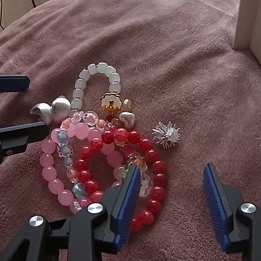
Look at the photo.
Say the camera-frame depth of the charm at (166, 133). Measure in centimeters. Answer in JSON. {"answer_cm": 14}
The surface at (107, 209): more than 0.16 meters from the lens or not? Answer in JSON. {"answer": false}
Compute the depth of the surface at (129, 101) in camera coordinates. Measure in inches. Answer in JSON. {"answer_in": 6}
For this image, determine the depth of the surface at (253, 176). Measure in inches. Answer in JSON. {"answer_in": 4}
